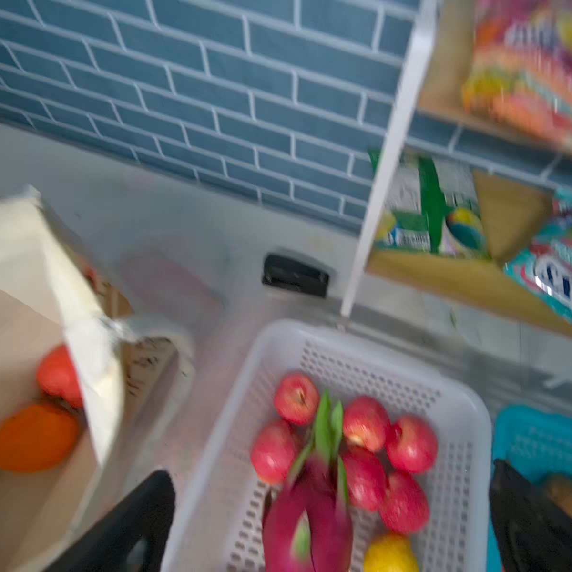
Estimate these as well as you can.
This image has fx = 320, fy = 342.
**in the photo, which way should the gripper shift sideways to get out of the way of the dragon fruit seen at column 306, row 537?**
right

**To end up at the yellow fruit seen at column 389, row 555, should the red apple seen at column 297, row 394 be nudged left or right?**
right

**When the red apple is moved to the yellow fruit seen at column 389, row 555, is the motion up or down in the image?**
down

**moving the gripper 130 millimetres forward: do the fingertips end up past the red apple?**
no

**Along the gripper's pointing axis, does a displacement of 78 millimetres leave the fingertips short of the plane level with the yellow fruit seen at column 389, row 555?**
yes

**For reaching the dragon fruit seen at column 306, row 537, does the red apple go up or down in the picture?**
down

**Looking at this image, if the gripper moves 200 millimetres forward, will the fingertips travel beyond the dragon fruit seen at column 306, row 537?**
yes

